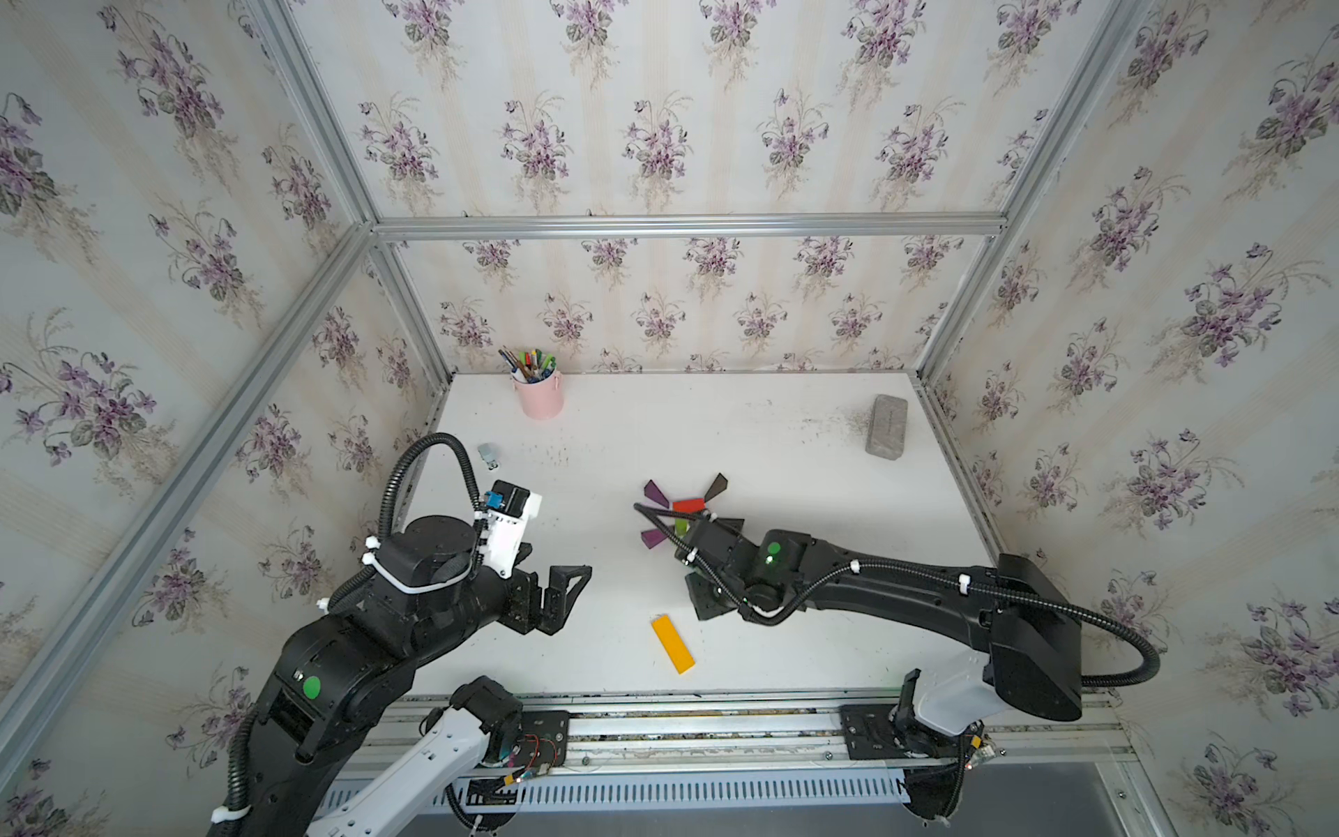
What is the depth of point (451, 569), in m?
0.415
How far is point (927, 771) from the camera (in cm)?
72.1
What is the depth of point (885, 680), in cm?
80.1
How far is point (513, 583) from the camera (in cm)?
51.1
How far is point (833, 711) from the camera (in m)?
0.789
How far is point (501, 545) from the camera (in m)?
0.516
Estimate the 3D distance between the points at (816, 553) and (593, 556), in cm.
50.5
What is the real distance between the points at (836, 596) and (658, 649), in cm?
41.2
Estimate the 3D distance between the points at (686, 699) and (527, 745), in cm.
24.0
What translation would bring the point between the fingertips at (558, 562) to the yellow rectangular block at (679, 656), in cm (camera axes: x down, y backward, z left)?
20.8, -20.7, -14.8
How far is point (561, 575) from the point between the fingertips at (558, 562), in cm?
10.3
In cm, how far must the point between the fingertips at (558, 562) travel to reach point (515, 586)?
10.4
